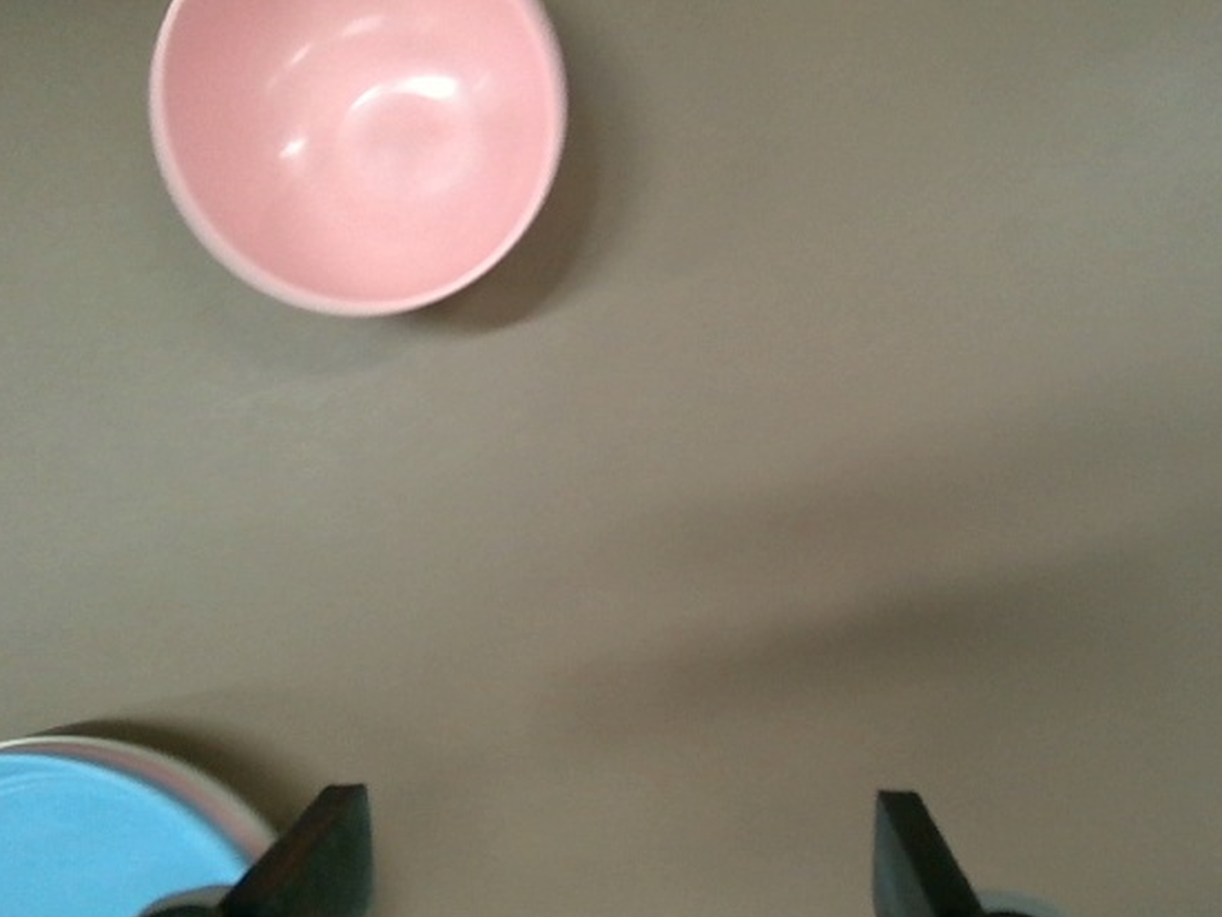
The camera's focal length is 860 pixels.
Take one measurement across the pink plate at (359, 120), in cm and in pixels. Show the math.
Physical span ≈ 13.9 cm
Opposite edges: (153, 139), (561, 139)
Span in the image = 561 - 153 = 408 px
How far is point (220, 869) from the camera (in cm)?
32.9
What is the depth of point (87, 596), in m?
0.351
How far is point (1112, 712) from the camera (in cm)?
36.2
